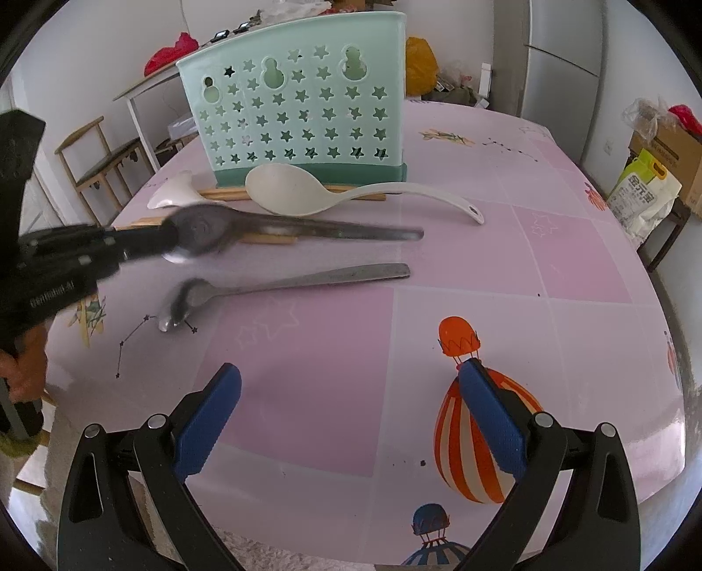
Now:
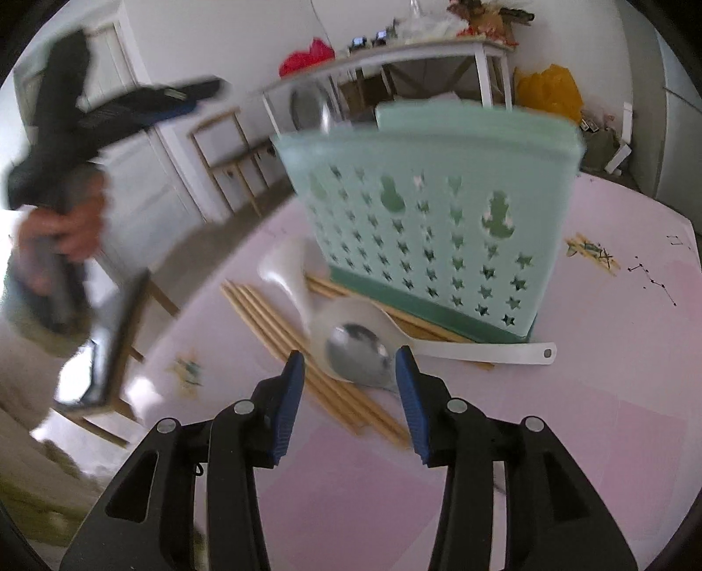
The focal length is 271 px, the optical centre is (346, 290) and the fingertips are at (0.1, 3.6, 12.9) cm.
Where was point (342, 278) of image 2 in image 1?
[227, 180]
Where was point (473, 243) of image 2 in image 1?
[338, 91]
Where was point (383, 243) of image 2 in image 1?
[265, 121]
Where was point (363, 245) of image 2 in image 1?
[248, 131]
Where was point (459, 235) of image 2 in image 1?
[327, 88]
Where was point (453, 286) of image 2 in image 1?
[328, 137]
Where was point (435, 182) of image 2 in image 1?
[306, 53]
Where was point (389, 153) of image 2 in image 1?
[274, 43]
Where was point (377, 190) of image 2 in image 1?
[261, 73]
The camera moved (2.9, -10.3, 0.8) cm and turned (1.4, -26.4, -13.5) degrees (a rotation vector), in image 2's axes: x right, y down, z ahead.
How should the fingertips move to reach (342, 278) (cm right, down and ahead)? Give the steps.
In image 1: (227, 180)
Lens distortion: too large to triangulate
Depth by eye: about 25.5 cm
Right of the camera = (x - centre x) * depth / focal length = (342 - 346) * 25.5 / 271 = -0.4 cm
Down from the camera = (y - centre y) * depth / focal length = (278 - 290) * 25.5 / 271 = -1.1 cm
From the fingertips = (right, down, depth) - fingertips = (-0.4, -1.1, 25.5) - (0.1, 3.6, 12.9) = (-0.5, -4.7, 12.6) cm
Between the fingers? no
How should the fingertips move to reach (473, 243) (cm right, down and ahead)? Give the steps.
In image 1: (338, 91)
Lens distortion: too large to triangulate
Depth by eye: about 12.7 cm
Right of the camera: about 6.5 cm
Down from the camera: about -2.4 cm
From the fingertips = (right, down, depth) - fingertips = (6.5, -2.4, 12.7) - (0.1, 3.6, 12.9) = (6.4, -6.0, -0.2) cm
Between the fingers? no
